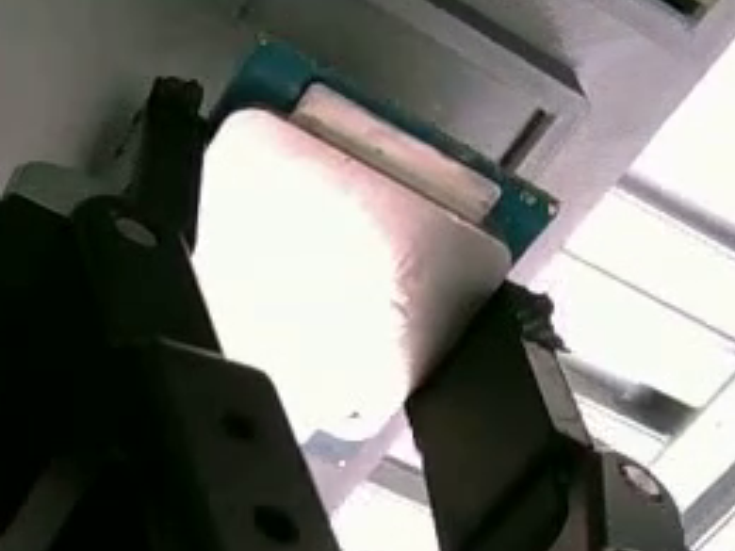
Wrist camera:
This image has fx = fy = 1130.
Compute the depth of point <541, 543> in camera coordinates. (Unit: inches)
4.7 inches
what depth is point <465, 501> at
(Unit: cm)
13.9 centimetres
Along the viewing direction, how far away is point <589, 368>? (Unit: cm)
22.2 centimetres
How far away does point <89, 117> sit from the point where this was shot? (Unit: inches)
7.2 inches
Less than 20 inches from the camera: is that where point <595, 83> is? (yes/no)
Yes
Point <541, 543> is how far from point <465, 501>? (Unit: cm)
1.9 centimetres
